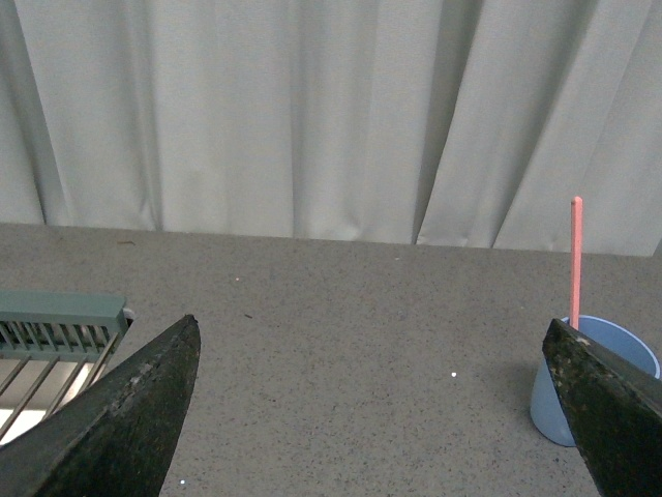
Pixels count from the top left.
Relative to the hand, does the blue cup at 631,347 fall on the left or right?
Right

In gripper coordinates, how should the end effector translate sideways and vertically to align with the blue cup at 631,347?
259 mm to the right, 184 mm down

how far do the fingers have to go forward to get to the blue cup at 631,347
196 mm

